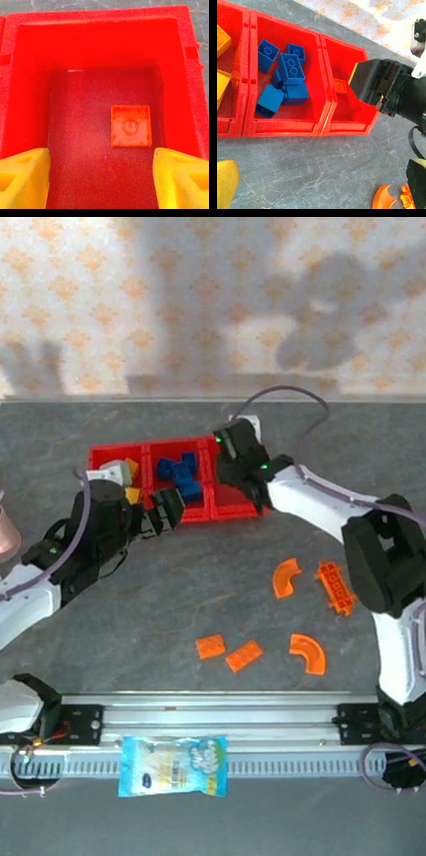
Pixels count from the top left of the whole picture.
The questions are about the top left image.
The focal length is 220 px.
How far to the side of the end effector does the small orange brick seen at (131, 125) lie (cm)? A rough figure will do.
2 cm right.
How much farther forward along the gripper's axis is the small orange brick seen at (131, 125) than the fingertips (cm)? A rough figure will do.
8 cm.
